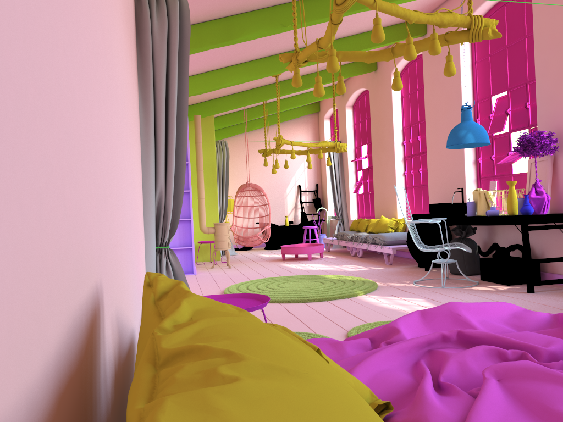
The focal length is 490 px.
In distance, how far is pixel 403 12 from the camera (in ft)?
11.9

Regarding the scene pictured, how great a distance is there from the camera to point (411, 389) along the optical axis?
162cm

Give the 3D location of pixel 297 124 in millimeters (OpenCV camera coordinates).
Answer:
(454, -2670, 14118)

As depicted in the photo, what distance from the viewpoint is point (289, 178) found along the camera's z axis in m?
14.1

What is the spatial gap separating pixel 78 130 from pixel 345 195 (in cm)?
1141

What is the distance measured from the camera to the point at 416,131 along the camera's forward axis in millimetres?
9094

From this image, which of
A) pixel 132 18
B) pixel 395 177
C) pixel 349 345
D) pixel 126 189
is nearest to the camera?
pixel 349 345

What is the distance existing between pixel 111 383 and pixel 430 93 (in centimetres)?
774

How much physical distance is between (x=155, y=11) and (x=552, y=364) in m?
3.33

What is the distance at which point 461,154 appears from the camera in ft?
24.2

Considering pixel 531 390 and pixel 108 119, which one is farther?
pixel 108 119

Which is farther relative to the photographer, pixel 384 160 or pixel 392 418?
pixel 384 160

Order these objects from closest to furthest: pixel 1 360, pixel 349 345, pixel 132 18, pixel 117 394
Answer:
pixel 1 360, pixel 117 394, pixel 349 345, pixel 132 18

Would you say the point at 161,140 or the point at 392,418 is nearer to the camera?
the point at 392,418

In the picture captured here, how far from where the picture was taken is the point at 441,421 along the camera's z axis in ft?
4.24

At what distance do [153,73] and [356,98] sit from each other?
8.86 meters

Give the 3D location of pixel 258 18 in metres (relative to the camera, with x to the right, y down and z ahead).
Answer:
(-0.26, -2.22, 5.48)

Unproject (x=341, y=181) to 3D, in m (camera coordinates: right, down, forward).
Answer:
(1.51, -0.89, 12.35)

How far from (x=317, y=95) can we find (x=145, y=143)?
1.51 metres

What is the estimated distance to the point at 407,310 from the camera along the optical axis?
454 centimetres

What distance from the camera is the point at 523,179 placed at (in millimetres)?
6394

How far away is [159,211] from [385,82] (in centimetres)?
738

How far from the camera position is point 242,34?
17.9 feet
